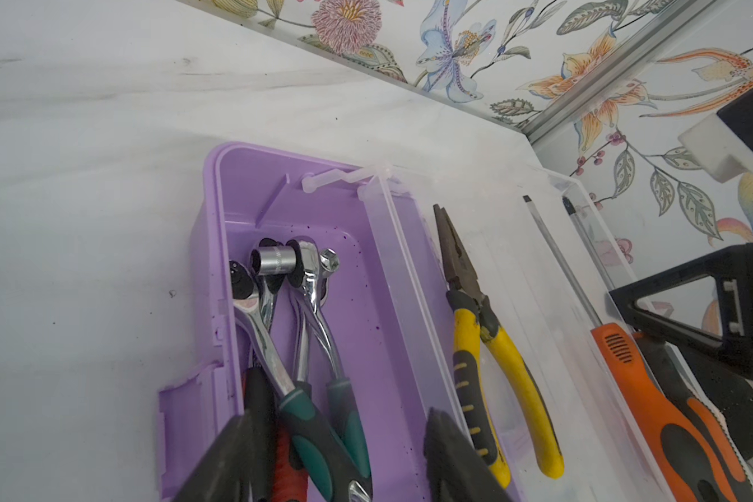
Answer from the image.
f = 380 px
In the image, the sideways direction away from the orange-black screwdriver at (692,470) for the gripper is left.
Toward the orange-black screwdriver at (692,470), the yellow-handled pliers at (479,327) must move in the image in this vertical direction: down.
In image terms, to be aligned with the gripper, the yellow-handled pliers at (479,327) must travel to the left.
